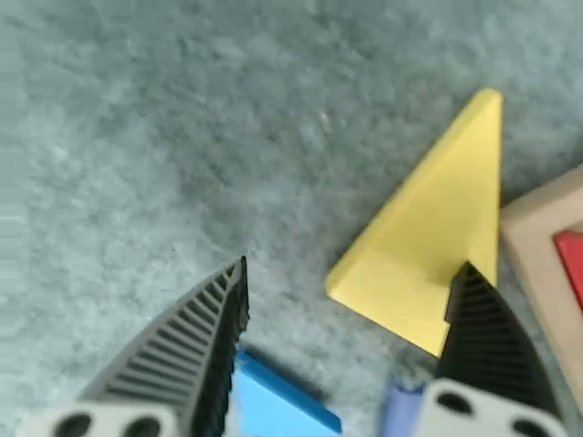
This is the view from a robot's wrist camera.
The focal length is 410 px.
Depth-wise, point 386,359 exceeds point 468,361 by 6.8 cm.
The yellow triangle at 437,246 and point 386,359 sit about 5.1 cm from each other.
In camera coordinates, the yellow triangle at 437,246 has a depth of 13.2 cm.
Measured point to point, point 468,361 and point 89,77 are 12.3 cm apart.
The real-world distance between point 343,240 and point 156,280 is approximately 6.7 cm.
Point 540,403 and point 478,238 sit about 6.3 cm from each other.
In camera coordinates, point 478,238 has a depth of 13.0 cm.
